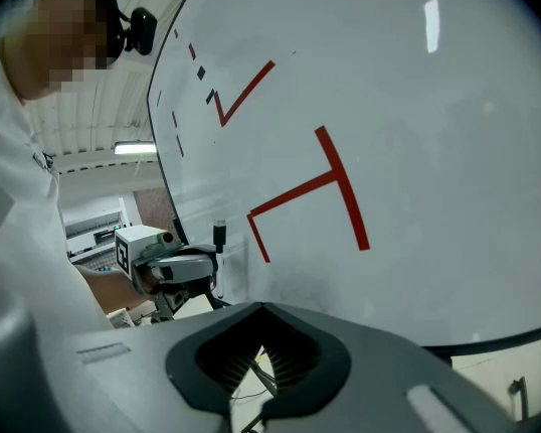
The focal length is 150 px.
**Question:** Can you tell if pixel (378,203) is closer to the camera than the strip light near (132,149)? Return JSON.
**Answer:** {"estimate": true}

**Question:** What is the distance between the camera and pixel (321,172) (cm)? A rough figure will do. Return JSON.
**Answer:** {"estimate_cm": 14}

**Question:** Is pixel (358,179) nearer the camera than pixel (188,234) is? Return JSON.
**Answer:** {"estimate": true}

**Question:** Is pixel (383,298) less than 6 cm out from the lens? Return JSON.
**Answer:** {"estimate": false}

**Question:** Estimate how far from the lens pixel (166,292) is. I need it in cm. A rough figure will do. Return JSON.
**Answer:** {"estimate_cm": 20}

**Question:** How far is pixel (188,234) to pixel (321,172) (cm)? A rough figure will do. Return JSON.
**Answer:** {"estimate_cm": 45}

**Question:** If I drew a straight line from pixel (378,203) to the strip light near (132,149), how long would it be (cm)? A rough figure will do. Return JSON.
**Answer:** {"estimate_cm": 255}

